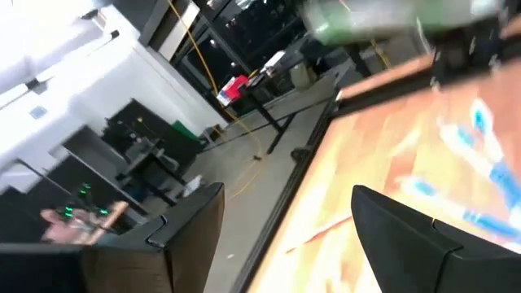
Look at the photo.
Relative to my fingers, the toothbrush near 487,224 is on my right.
Judging by eye, the toothbrush near 487,224 is 341 millimetres from the camera.
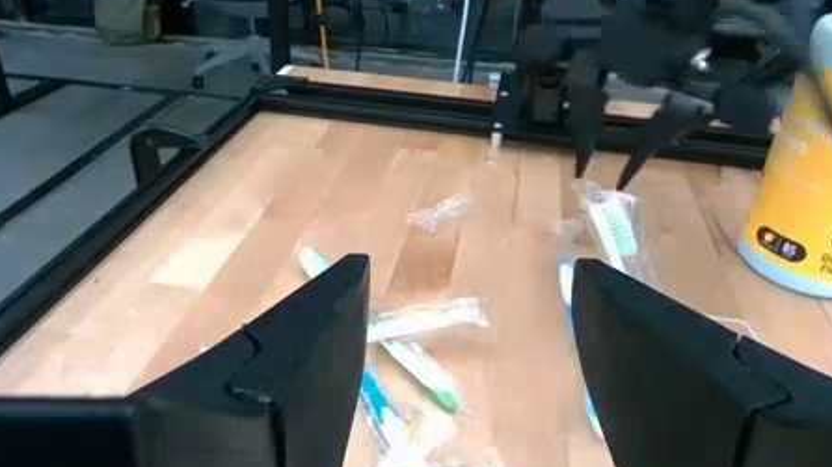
Relative to my fingers, the toothbrush near 384,415 is on my left.
Judging by eye, the toothbrush near 384,415 is 380 millimetres from the camera.
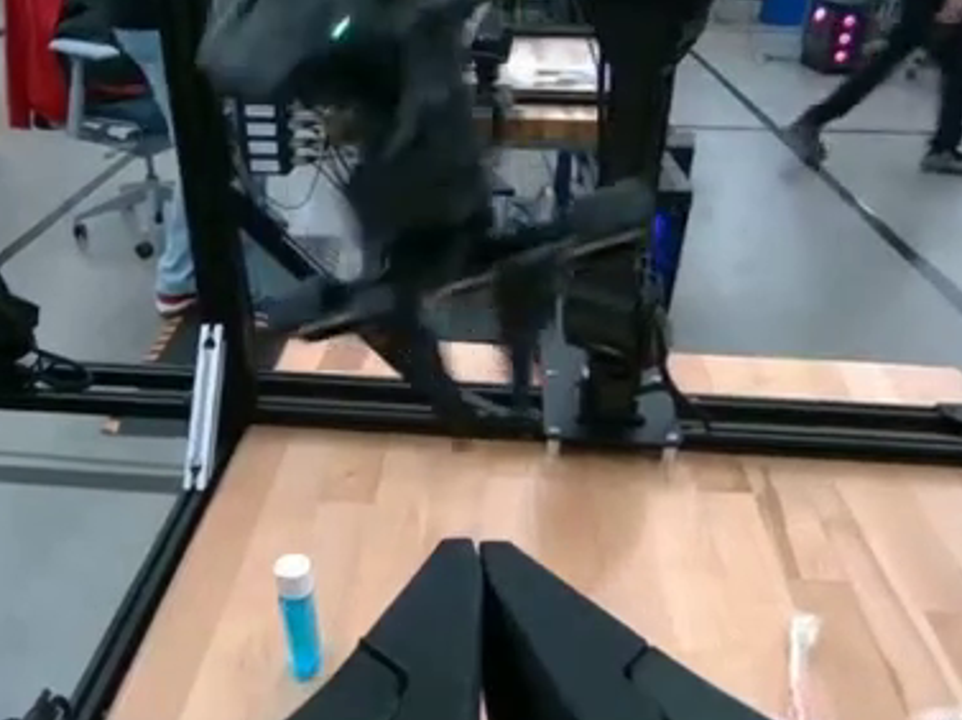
Relative to my fingers, the white cap near 294,583 is on my left.
Judging by eye, the white cap near 294,583 is 525 millimetres from the camera.
